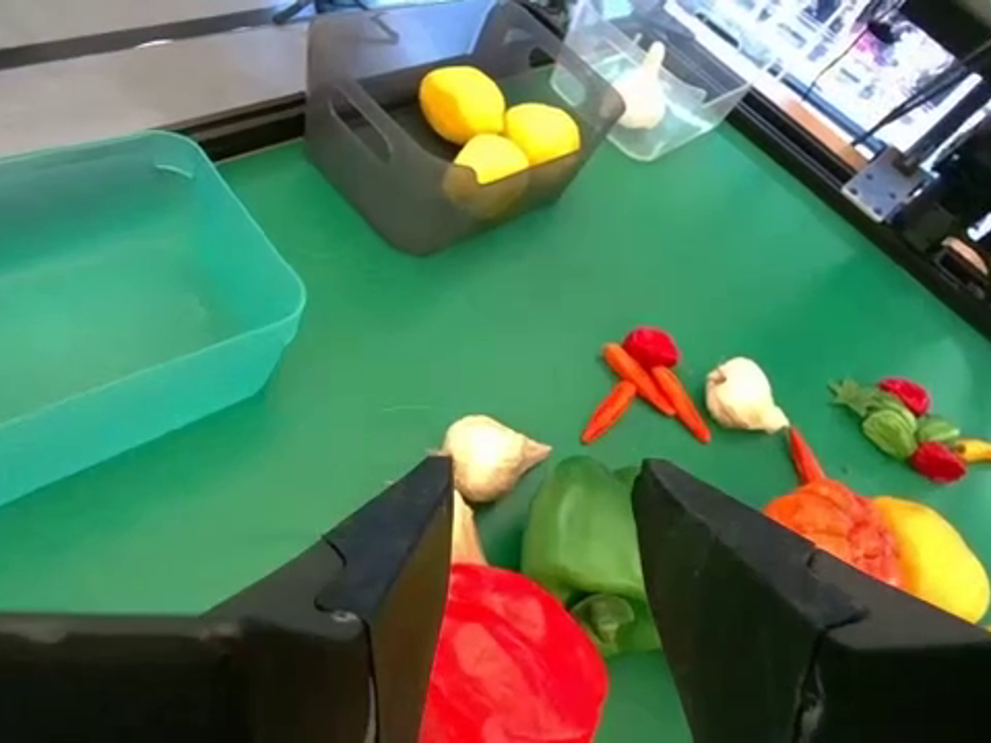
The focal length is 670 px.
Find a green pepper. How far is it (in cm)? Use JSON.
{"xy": [579, 539], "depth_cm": 27.8}
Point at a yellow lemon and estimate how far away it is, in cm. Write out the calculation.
Pixel: (459, 95)
Edges: (423, 114), (498, 91)
Apparent size = sqrt((498 - 423)^2 + (114 - 91)^2) = 78 px
Physical size: about 5.7 cm
Distance = focal length * physical size / apparent size = 670 * 5.7 / 78 = 49.0 cm
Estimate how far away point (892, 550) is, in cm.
34.3
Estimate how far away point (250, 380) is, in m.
0.32
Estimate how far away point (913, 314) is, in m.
0.60
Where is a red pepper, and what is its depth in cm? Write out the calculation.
Pixel: (938, 463)
Edges: (918, 449), (961, 478)
Apparent size = sqrt((961 - 918)^2 + (478 - 449)^2) = 52 px
Physical size: about 3.7 cm
Distance = focal length * physical size / apparent size = 670 * 3.7 / 52 = 47.7 cm
